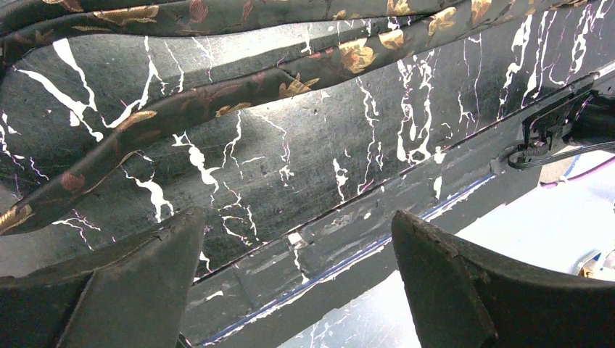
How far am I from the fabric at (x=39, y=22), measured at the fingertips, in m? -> 0.147 m
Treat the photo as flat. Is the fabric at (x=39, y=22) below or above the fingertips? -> above
